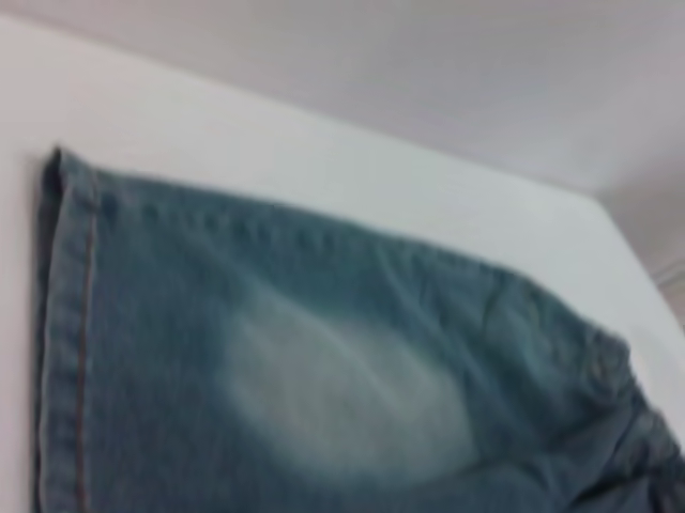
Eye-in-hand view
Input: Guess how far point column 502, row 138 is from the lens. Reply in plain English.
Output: Point column 502, row 138 is at a depth of 0.626 m.
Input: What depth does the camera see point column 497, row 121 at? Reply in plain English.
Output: The camera sees point column 497, row 121 at a depth of 0.599 m.
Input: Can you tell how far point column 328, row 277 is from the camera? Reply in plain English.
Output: From where the picture was taken, point column 328, row 277 is about 0.373 m away.
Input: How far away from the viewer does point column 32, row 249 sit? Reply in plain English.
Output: The depth of point column 32, row 249 is 0.265 m.
